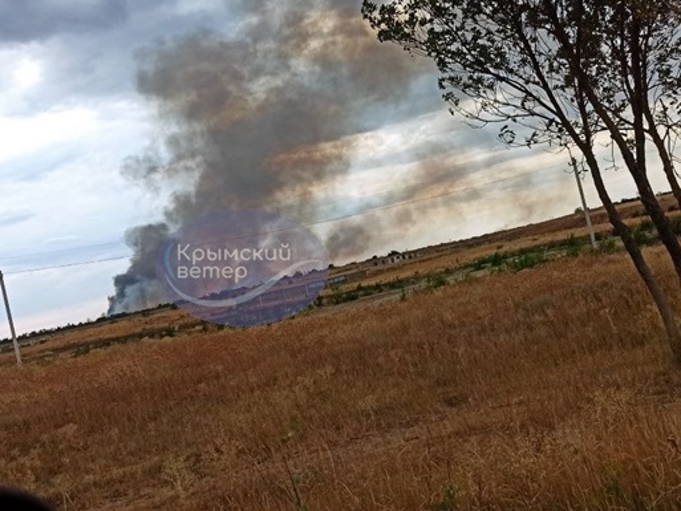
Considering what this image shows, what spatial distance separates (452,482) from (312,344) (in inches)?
609

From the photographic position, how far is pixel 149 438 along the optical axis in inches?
532

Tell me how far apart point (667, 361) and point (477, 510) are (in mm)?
7321

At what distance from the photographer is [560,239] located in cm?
7753

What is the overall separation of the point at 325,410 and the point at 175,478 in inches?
118

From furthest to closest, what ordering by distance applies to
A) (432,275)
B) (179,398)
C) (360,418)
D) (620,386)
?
(432,275) > (179,398) > (360,418) > (620,386)

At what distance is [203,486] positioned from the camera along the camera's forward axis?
361 inches

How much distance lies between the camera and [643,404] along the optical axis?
766 cm

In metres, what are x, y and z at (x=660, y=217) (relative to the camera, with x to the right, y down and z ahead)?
(4.57, -0.55, 9.97)

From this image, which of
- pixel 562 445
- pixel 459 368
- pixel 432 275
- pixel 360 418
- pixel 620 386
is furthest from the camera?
pixel 432 275

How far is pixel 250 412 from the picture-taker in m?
13.5

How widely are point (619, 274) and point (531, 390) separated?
12.6 meters

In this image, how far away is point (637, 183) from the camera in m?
10.1

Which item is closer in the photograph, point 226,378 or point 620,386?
point 620,386

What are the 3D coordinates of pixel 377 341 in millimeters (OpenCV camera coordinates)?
(994, 2306, 18738)

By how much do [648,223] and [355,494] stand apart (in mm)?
56364

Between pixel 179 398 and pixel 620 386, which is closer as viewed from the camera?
pixel 620 386

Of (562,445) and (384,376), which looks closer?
(562,445)

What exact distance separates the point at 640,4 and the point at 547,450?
6257 millimetres

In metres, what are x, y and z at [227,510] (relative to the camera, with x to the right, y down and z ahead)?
(-1.20, 2.72, 7.51)

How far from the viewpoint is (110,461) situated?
12.4m

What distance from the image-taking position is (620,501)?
14.7ft

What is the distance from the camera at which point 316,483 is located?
698 cm
